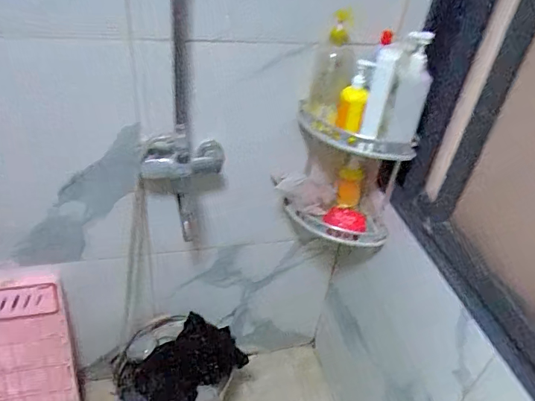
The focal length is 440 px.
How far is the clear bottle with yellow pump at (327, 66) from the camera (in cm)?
98.5
